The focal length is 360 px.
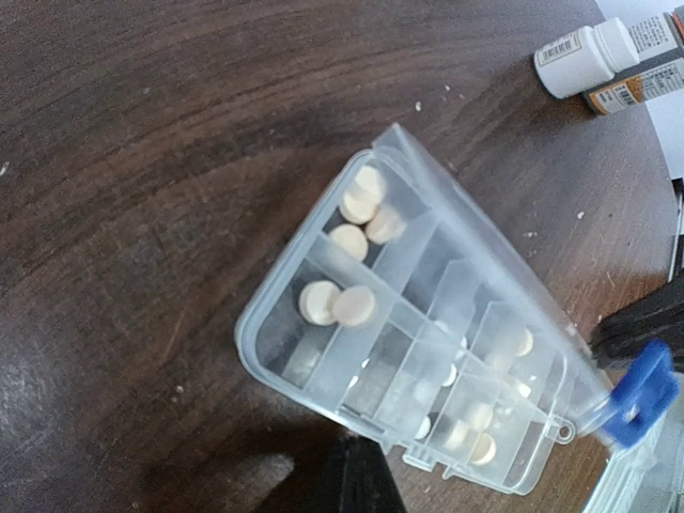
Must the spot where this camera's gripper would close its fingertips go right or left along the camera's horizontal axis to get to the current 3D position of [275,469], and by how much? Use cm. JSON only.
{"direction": "left", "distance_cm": 2.2}

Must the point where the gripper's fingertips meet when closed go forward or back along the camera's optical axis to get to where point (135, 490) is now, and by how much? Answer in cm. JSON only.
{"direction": "back", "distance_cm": 2.6}

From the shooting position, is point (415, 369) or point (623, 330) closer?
point (623, 330)

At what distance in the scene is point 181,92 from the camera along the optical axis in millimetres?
81

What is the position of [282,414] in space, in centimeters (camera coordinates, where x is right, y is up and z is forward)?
(-1.8, -3.9, 8.8)

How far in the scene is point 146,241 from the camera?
76 millimetres

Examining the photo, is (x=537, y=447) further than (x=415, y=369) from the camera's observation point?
Yes

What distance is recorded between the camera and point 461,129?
130 mm

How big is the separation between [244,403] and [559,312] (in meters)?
0.148

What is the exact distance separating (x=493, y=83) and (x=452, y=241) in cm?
9.3

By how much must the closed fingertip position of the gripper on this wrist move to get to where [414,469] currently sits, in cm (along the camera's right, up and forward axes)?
(2.0, -1.5, 1.4)

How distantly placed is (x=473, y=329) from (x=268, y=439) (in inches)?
3.03

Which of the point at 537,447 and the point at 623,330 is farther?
the point at 537,447

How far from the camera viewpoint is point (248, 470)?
8.2cm

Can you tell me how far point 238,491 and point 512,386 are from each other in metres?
0.100

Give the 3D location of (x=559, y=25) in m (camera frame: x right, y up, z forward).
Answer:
(0.167, 0.194, 0.211)

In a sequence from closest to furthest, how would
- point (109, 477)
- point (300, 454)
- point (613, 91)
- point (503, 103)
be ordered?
point (109, 477) < point (300, 454) < point (503, 103) < point (613, 91)

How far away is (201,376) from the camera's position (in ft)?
0.261

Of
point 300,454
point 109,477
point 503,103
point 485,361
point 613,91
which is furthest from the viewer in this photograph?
point 613,91

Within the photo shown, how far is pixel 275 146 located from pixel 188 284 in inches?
1.70

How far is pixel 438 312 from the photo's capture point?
0.366ft

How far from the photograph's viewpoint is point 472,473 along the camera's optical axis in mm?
113

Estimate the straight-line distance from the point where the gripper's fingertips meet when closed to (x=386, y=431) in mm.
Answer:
11

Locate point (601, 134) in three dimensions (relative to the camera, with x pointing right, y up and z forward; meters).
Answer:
(0.189, 0.101, 0.215)

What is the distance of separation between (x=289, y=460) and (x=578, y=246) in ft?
0.584

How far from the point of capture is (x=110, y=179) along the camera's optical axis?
0.072 m

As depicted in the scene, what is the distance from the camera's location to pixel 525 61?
167 mm
